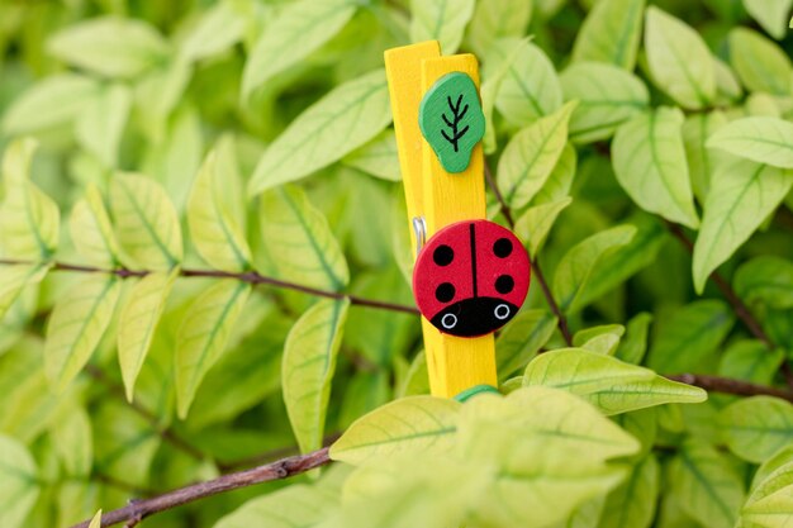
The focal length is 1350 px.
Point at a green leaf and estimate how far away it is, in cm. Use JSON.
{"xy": [607, 381], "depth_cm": 18.4}
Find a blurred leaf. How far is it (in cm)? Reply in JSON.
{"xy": [312, 369], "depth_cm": 21.4}
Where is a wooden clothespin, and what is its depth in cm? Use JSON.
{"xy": [451, 218], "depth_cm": 18.8}
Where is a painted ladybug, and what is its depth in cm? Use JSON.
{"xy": [471, 277], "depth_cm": 18.9}
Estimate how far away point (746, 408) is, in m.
0.216
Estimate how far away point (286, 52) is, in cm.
24.1
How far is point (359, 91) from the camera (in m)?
0.228
